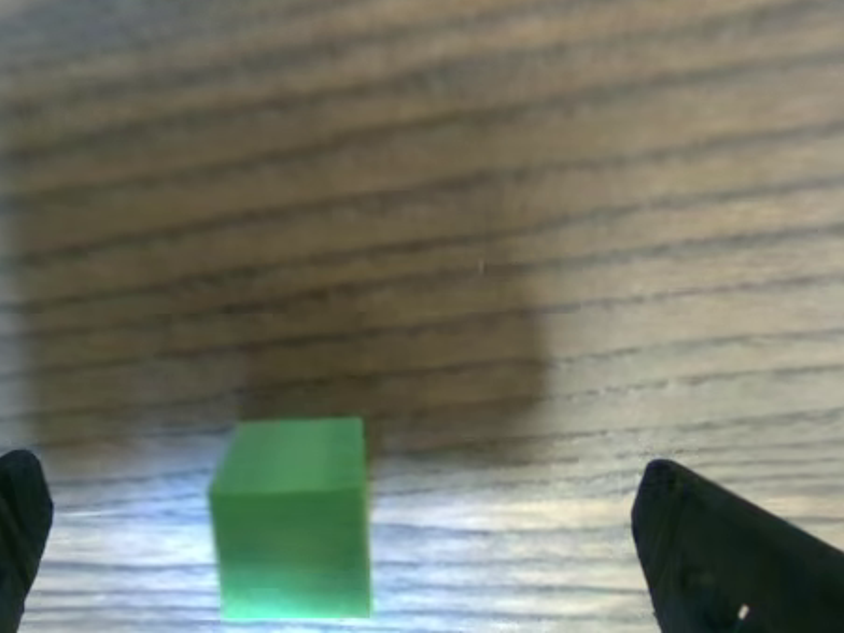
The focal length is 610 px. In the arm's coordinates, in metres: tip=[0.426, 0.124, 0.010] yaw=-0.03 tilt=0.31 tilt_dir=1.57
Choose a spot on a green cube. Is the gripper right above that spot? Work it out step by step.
Green cube: pixel (288, 495)
Going straight down, the gripper lands at: (339, 491)
Offset right in the picture ~ -0.009 m
Offset up in the picture ~ -0.001 m
Picture right, in the arm's axes = (cos(yaw), sin(yaw)) = (cos(-0.03), sin(-0.03)) = (1.000, -0.030)
Picture up, in the arm's axes = (-sin(yaw), cos(yaw)) = (0.030, 1.000)
Move = offset right * picture right + offset up * picture up = -0.009 * (1.000, -0.030) + (-0.001) * (0.030, 1.000) = (-0.009, -0.001) m
Goal = tip + move = (0.426, 0.124) + (-0.009, -0.001) = (0.417, 0.123) m
Length of the move = sqrt((-0.009)**2 + (-0.001)**2) = 0.009 m
Lined up (within 0.02 m)? 0.009 < 0.02, so yes
